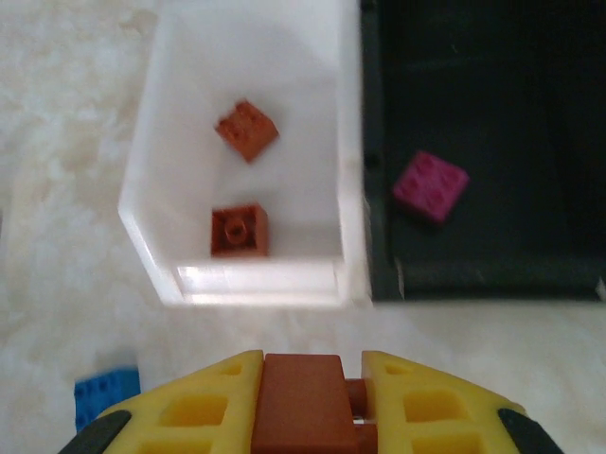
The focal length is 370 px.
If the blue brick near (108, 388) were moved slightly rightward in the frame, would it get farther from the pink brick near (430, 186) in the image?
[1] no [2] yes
[1]
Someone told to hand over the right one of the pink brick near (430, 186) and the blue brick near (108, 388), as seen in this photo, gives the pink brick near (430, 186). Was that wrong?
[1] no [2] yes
[1]
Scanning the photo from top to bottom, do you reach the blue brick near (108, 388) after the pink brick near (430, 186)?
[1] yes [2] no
[1]
